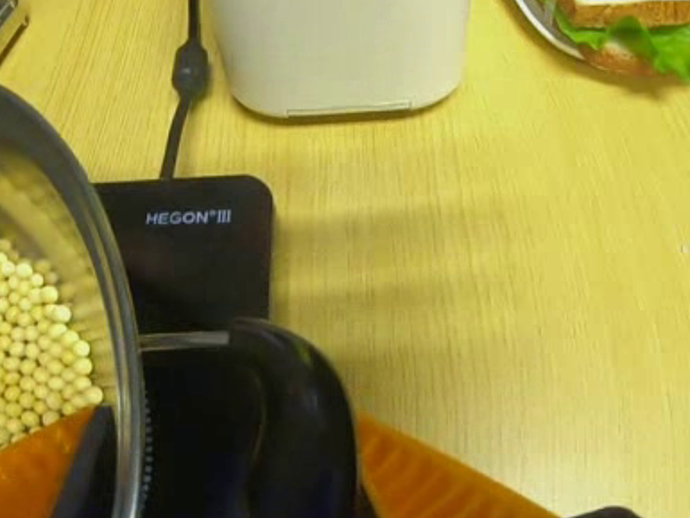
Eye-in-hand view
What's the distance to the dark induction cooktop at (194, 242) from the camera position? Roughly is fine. 21 centimeters
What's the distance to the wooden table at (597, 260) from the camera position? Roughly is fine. 25 centimeters
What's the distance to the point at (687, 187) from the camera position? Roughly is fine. 26 centimeters
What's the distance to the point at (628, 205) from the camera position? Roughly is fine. 26 centimeters
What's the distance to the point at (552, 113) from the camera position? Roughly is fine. 28 centimeters
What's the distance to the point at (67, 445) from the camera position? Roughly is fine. 11 centimeters
